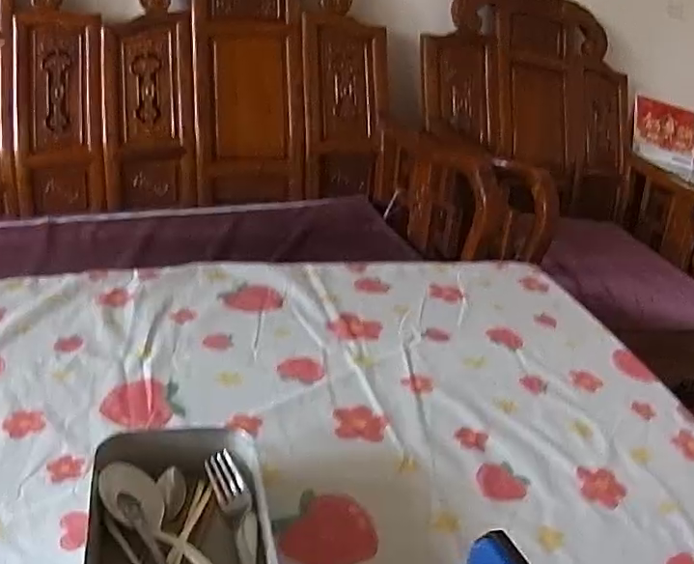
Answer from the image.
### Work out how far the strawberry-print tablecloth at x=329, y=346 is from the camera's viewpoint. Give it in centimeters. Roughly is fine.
It's roughly 67 centimeters from the lens.

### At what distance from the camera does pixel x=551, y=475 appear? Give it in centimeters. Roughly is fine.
51 centimeters from the camera.

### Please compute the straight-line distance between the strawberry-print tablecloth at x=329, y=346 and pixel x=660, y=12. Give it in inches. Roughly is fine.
~69 inches

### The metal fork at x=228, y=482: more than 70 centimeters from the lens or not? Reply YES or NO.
NO.

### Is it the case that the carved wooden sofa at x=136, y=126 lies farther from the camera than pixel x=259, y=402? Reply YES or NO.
YES.

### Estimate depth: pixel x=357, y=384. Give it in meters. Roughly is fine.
Approximately 0.61 meters.

